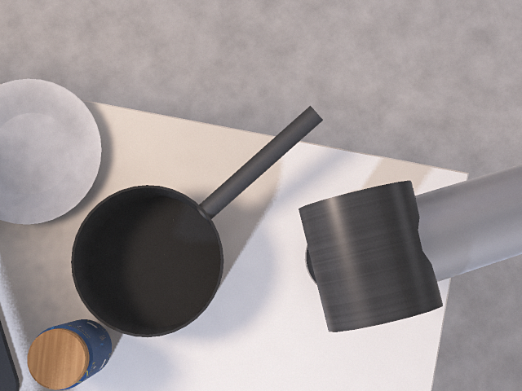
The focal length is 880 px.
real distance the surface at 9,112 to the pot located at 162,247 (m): 0.252
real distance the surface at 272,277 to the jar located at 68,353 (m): 0.276
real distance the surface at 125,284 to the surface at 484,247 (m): 0.630
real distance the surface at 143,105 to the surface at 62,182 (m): 0.772
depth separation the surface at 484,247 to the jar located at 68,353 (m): 0.395
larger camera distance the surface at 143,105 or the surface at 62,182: surface at 143,105
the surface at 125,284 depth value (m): 1.071
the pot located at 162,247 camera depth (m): 1.076
